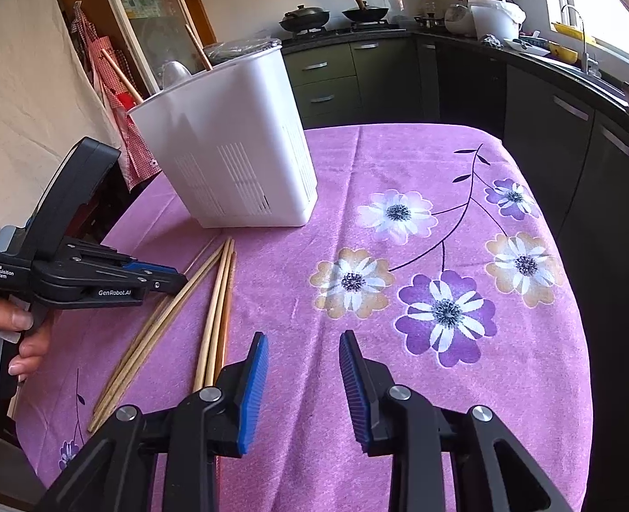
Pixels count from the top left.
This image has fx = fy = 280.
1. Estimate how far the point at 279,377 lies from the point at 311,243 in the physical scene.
Roughly 11.8 centimeters
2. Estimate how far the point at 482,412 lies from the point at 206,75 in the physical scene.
Roughly 23.0 centimeters
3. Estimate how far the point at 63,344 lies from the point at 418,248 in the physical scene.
Roughly 41.1 centimeters
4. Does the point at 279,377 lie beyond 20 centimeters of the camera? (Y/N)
N
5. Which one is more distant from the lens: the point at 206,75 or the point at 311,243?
The point at 311,243
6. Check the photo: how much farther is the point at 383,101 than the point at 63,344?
Roughly 129.9 centimeters
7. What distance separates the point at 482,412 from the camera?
Roughly 6.4 centimeters
